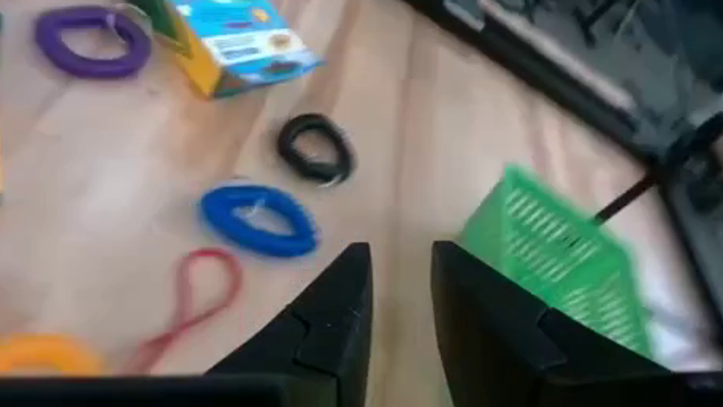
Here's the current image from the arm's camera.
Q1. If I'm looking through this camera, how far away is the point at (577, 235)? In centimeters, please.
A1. 33.9

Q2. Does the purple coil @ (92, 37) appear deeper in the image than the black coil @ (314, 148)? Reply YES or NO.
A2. NO

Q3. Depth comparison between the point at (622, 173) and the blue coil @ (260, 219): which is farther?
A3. point at (622, 173)

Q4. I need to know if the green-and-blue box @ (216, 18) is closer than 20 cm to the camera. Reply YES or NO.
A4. NO

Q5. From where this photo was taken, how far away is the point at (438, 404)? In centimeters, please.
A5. 26.0

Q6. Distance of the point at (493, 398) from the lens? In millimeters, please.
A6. 73

